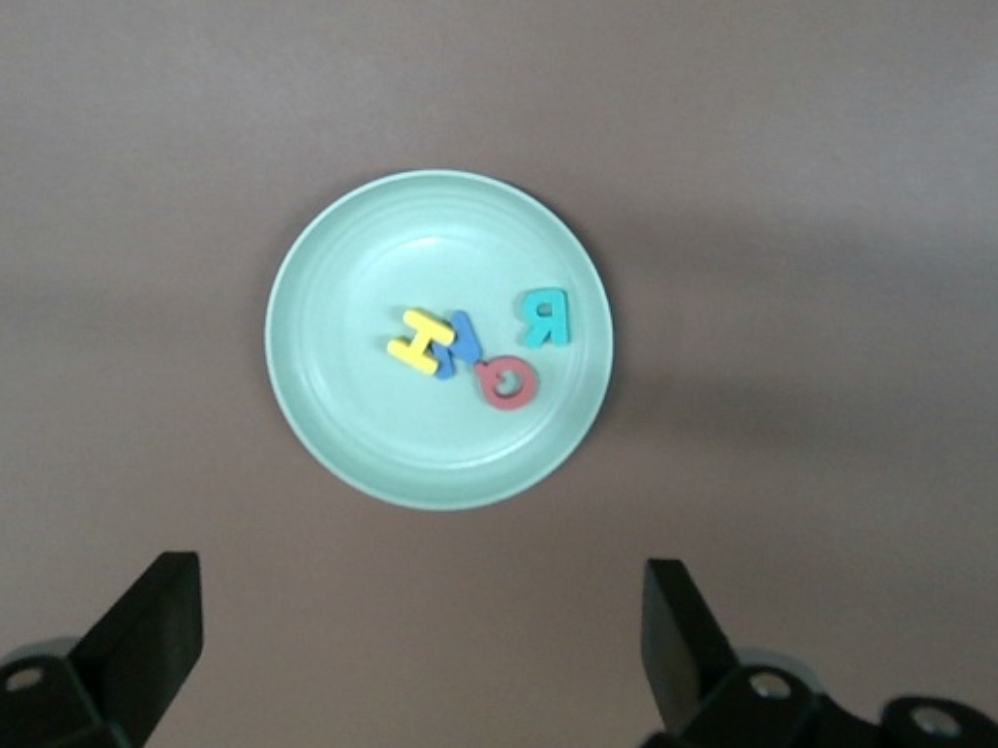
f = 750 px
To have my jaws aim straight at the mint green plate seen at (x=440, y=245), which way in my camera view: up or down?
Answer:
up
Would a 0.2 m advance of the TCP along its approach vector fall short of the mint green plate seen at (x=440, y=245)? True or false?
Answer:
true
